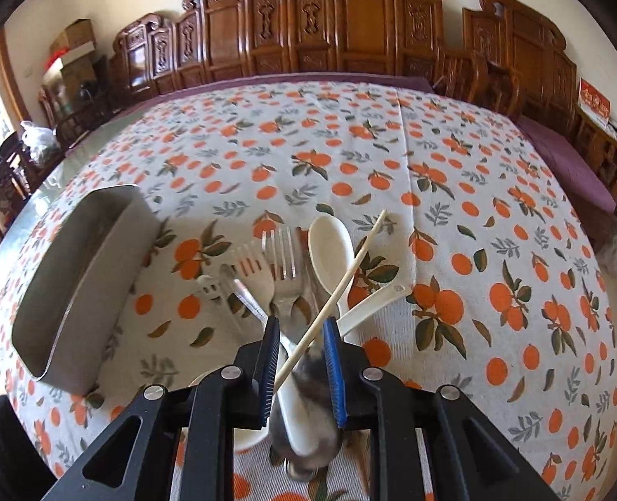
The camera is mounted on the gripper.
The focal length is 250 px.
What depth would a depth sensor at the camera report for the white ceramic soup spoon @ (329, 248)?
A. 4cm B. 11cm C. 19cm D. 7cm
C
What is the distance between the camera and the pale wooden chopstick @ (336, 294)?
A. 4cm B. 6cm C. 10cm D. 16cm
D
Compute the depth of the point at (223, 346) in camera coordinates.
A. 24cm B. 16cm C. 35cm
B
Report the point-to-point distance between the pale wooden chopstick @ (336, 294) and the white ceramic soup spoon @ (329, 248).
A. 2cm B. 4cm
B
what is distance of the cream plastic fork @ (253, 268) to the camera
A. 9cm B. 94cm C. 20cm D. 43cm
C
